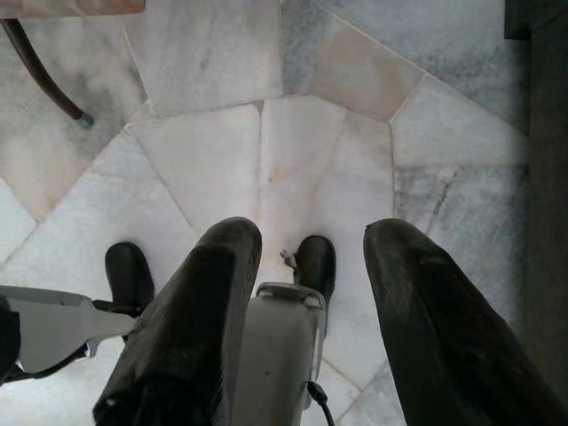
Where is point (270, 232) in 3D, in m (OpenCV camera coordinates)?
(-0.025, 0.042, 0.649)

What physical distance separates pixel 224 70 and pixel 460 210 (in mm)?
497

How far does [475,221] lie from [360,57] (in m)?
0.362

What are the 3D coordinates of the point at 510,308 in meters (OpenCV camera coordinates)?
(0.410, 0.178, 0.643)

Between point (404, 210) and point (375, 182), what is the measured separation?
0.238ft

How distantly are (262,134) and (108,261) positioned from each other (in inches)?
14.09

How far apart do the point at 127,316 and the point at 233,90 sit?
43.4 centimetres

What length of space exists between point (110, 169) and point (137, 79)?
0.559 feet

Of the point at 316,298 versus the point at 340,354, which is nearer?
the point at 316,298

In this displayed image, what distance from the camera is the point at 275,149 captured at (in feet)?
2.123

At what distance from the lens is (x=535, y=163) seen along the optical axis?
54.9cm

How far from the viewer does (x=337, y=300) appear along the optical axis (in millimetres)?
644

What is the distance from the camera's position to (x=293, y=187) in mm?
647

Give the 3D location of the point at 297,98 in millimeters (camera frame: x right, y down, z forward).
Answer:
(25, -201, 648)

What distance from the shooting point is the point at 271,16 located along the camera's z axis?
2.124ft

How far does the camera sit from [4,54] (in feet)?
2.123

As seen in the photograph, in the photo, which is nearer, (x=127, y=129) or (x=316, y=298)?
(x=316, y=298)

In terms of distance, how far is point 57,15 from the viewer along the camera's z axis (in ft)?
1.238

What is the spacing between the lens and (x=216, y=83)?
2.131 ft

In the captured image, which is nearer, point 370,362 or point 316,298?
point 316,298

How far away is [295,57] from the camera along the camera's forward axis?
2.128 feet
